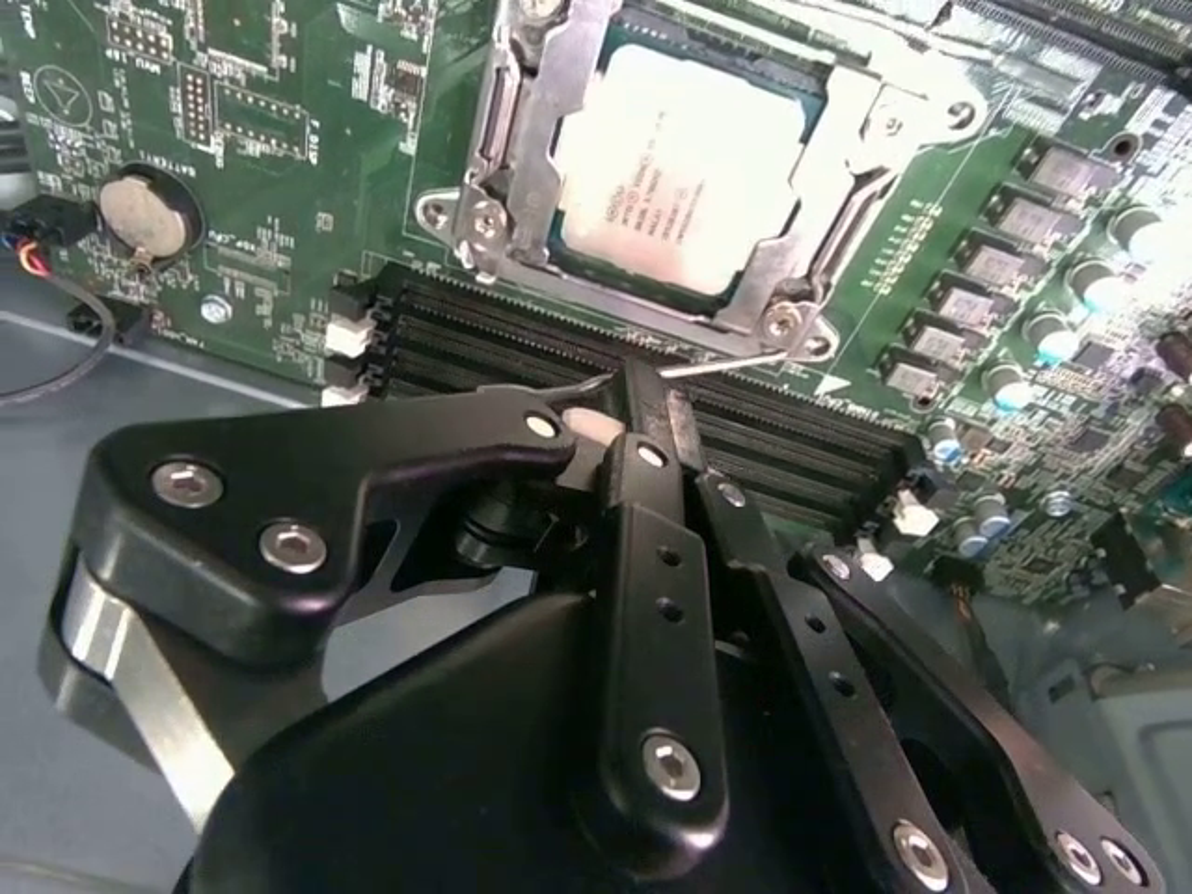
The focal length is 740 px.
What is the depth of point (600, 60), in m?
0.14
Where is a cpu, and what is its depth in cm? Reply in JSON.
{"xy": [699, 166], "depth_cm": 14.7}
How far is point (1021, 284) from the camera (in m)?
0.16
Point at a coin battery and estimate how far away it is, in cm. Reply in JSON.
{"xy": [151, 213], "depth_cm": 17.1}
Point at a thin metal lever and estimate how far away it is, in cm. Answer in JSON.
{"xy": [731, 364], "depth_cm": 18.4}
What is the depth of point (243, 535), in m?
0.07
